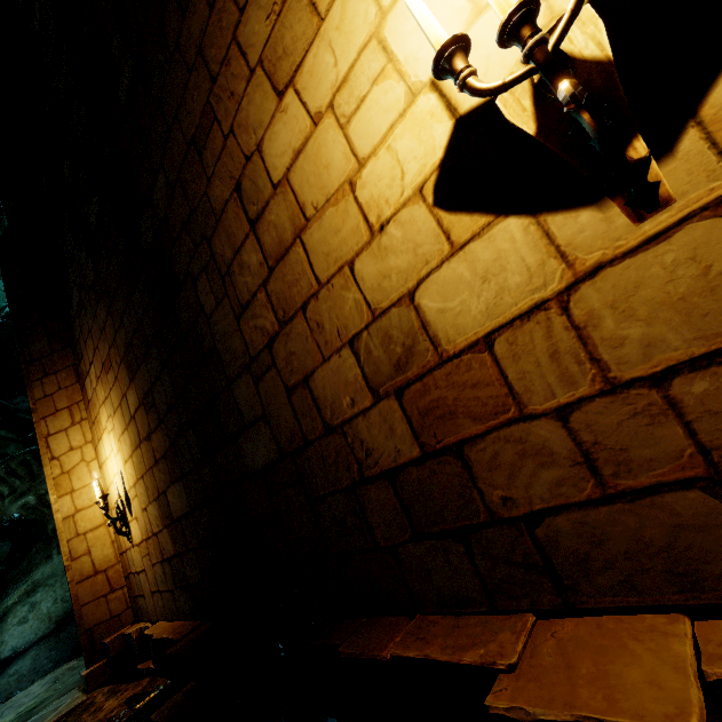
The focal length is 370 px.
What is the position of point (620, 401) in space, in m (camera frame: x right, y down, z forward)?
(0.79, 0.12, 1.11)

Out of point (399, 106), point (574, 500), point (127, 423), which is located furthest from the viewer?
point (127, 423)

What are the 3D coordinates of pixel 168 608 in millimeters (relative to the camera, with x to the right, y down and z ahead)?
(-2245, 2887, 4302)

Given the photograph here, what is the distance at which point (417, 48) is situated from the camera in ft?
4.63

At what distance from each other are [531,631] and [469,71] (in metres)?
1.85

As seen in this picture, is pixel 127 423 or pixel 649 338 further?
pixel 127 423

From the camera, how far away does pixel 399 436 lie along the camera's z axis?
1.70m

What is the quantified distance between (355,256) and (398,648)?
1.74 meters

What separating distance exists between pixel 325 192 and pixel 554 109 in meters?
1.06

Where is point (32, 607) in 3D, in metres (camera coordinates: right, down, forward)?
(-7.29, 5.46, 8.19)

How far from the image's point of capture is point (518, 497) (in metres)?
1.36

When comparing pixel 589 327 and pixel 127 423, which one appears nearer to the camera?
pixel 589 327

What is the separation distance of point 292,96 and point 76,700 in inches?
293

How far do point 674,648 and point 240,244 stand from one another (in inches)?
104

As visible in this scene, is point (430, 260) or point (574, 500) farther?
point (430, 260)

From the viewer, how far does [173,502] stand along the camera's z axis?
3782 millimetres

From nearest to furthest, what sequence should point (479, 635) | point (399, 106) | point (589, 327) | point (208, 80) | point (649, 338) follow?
point (649, 338)
point (589, 327)
point (479, 635)
point (399, 106)
point (208, 80)

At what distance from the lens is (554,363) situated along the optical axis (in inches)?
47.9

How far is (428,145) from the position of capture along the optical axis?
142 cm

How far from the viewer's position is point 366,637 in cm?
179

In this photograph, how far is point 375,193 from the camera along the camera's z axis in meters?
1.62

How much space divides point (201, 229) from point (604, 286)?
266 centimetres

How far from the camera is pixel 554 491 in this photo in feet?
4.17
